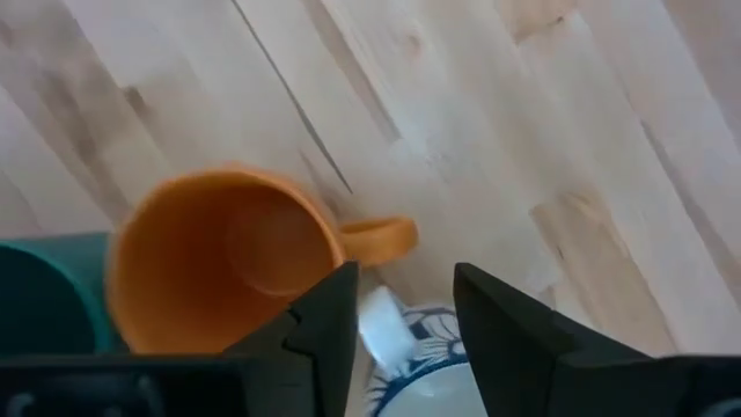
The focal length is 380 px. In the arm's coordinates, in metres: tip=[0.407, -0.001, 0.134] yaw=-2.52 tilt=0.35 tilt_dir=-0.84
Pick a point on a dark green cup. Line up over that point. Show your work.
Dark green cup: at (42, 294)
Spot straight below the gripper: (403, 259)
Gap right in the picture ≈ -0.176 m
Gap up in the picture ≈ -0.020 m
Picture right, in the arm's axes = (cos(yaw), sin(yaw)) = (cos(-2.52), sin(-2.52)) = (-0.813, -0.582)
Picture up, in the arm's axes = (-sin(yaw), cos(yaw)) = (0.582, -0.813)
Move = gap right · picture right + gap up · picture up = -0.176 · (-0.813, -0.582) + (-0.020) · (0.582, -0.813) = (0.131, 0.119) m
Target = tip + move = (0.407, -0.001) + (0.131, 0.119) = (0.538, 0.118) m
Length of the move = √(0.131² + 0.119²) = 0.177 m
Lined up before moving (within 0.02 m)? 0.177 ≥ 0.02, so no
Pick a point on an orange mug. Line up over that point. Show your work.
Orange mug: at (220, 272)
Spot straight below the gripper: (403, 259)
Gap right in the picture ≈ -0.098 m
Gap up in the picture ≈ -0.013 m
Picture right, in the arm's axes = (cos(yaw), sin(yaw)) = (cos(-2.52), sin(-2.52)) = (-0.813, -0.582)
Picture up, in the arm's axes = (-sin(yaw), cos(yaw)) = (0.582, -0.813)
Move = gap right · picture right + gap up · picture up = -0.098 · (-0.813, -0.582) + (-0.013) · (0.582, -0.813) = (0.072, 0.068) m
Target = tip + move = (0.407, -0.001) + (0.072, 0.068) = (0.479, 0.067) m
Length of the move = √(0.072² + 0.068²) = 0.099 m
Lined up before moving (within 0.02 m)? 0.099 ≥ 0.02, so no
